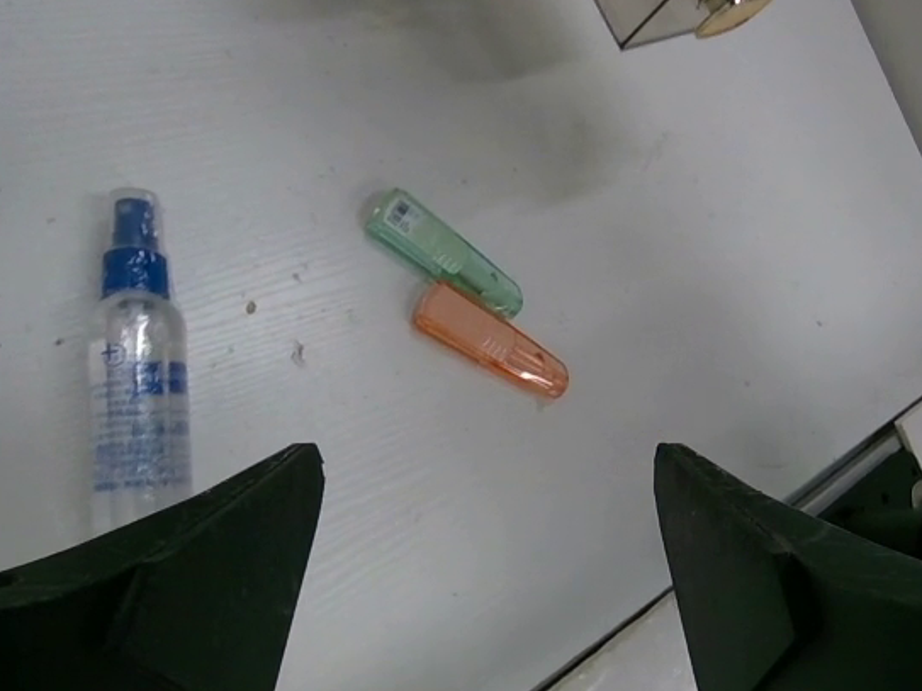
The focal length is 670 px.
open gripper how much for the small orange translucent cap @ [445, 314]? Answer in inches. 1.0 inches
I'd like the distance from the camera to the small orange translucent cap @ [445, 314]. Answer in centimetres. 31.1 centimetres
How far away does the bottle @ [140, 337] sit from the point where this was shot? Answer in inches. 9.3 inches
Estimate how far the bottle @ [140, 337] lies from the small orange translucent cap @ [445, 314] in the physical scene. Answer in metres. 0.128 metres
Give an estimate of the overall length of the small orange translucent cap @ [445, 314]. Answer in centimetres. 8.5 centimetres
